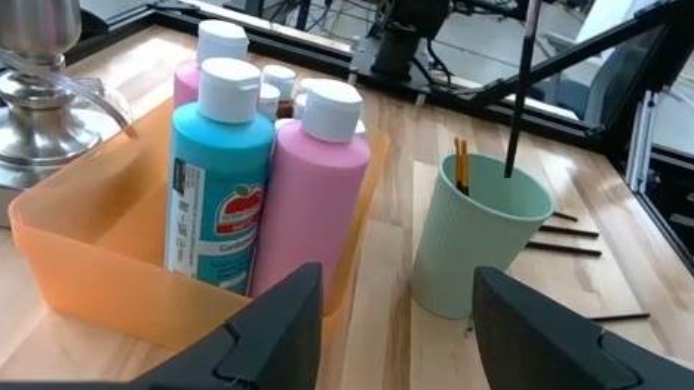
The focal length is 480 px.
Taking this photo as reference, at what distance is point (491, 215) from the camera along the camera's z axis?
295 mm

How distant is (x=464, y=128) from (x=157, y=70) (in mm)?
421

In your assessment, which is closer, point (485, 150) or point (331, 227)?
point (331, 227)

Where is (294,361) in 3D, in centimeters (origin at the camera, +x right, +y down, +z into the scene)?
(-0.8, 2.7, 7.7)

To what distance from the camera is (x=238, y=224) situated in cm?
25.0

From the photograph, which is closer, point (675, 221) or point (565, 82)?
point (675, 221)

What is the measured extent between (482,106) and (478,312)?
2.269ft

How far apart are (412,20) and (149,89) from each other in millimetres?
368

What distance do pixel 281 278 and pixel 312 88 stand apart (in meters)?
0.109

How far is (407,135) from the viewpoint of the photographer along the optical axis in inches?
24.70

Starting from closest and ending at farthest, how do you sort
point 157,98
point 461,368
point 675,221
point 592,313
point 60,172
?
point 60,172
point 461,368
point 592,313
point 157,98
point 675,221

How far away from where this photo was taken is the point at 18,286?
0.966ft

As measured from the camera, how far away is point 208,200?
0.771ft

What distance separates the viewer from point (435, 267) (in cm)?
34.5

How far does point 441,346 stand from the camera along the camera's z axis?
0.337 metres

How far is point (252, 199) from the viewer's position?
24.6 cm

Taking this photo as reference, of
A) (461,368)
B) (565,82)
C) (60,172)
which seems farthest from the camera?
(565,82)

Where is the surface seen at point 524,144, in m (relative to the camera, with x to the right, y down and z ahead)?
(0.262, -0.074, 0.708)

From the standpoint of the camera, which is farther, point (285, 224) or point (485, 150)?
point (485, 150)

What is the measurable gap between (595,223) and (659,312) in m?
0.140

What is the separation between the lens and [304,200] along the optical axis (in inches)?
9.41

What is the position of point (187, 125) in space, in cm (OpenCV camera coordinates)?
(-7.3, -3.2, 22.3)

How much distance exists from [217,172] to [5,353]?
0.522 ft
